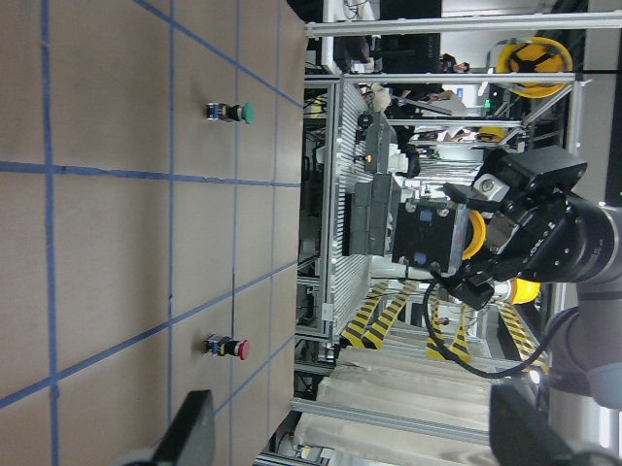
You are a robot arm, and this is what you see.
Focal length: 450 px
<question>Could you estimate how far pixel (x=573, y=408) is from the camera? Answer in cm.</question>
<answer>50.9 cm</answer>
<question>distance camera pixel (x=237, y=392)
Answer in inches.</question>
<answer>41.5 in</answer>
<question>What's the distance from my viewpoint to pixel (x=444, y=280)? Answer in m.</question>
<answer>0.386 m</answer>
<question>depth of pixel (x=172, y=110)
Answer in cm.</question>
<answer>70.9 cm</answer>
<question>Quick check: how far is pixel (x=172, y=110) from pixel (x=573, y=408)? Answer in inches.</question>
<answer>26.8 in</answer>
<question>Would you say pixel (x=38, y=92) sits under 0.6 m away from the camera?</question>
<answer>Yes</answer>
